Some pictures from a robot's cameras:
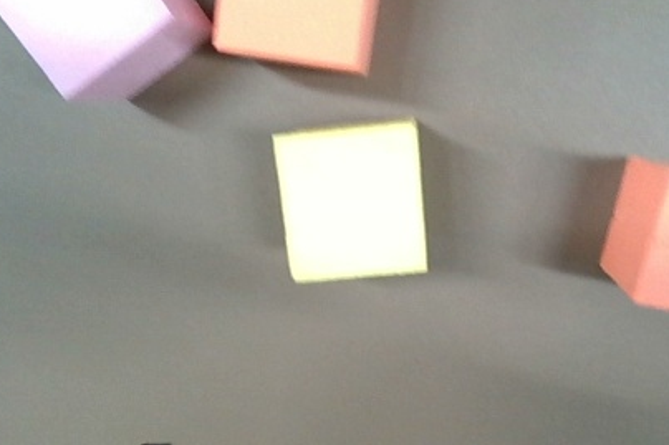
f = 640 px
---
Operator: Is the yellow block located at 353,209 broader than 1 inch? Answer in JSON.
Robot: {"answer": true}
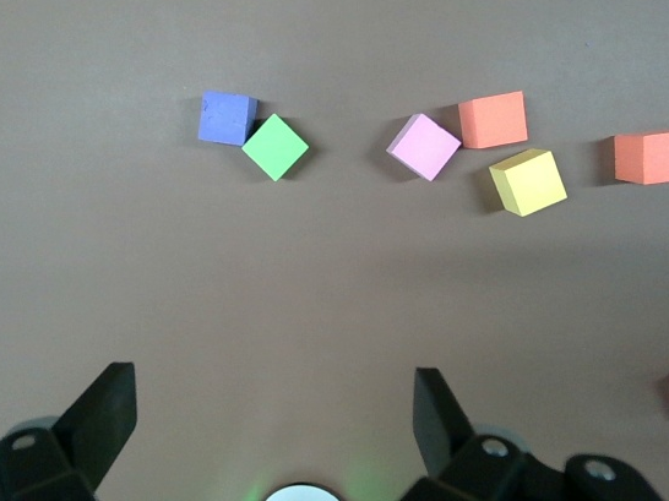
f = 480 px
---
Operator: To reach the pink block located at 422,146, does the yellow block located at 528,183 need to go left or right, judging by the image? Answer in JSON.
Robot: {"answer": "left"}
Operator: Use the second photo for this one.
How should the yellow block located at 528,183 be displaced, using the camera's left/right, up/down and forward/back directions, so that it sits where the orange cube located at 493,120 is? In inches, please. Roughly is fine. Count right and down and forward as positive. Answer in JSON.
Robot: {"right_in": -2, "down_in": -3, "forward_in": 0}
